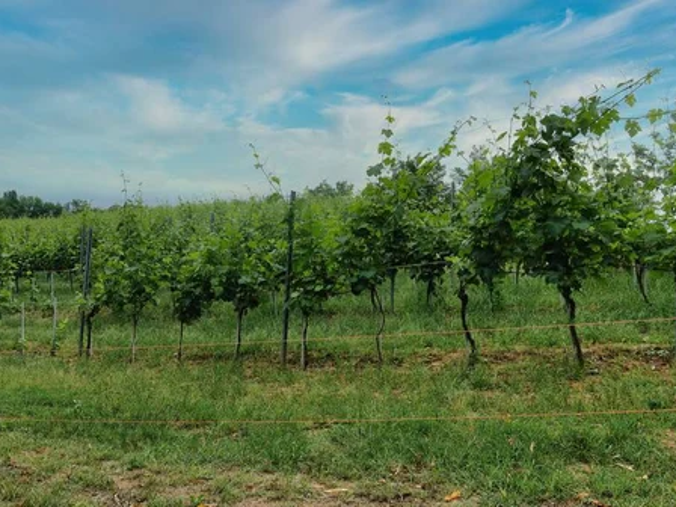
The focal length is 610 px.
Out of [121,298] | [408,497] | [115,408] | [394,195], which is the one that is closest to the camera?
[408,497]

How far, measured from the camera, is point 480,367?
6379 millimetres

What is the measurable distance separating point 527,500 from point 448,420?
1232 millimetres

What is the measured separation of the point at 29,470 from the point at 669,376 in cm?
547

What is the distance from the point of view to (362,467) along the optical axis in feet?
13.8

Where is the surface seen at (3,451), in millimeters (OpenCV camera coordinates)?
(-2634, 1564, 4749)

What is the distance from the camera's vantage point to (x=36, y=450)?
15.8 feet

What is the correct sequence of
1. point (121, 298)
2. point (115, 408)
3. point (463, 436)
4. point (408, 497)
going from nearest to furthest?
point (408, 497) < point (463, 436) < point (115, 408) < point (121, 298)

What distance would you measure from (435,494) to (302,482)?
87 centimetres

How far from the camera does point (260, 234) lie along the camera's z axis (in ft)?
28.6

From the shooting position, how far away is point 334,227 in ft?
24.4

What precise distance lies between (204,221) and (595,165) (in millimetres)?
11625

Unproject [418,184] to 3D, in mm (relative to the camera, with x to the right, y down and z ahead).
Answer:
(914, -779, 6994)

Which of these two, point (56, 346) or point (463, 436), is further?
point (56, 346)

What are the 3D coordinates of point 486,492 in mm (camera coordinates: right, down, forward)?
(895, 1444, 3732)

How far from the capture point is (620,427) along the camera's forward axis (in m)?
4.46

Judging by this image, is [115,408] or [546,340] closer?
[115,408]

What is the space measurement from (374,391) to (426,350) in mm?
1632

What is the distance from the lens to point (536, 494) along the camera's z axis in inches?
145

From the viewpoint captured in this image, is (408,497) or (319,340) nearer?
(408,497)

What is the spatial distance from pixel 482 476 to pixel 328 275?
4027 mm

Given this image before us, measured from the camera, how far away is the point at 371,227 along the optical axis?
7318mm

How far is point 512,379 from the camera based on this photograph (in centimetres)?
600
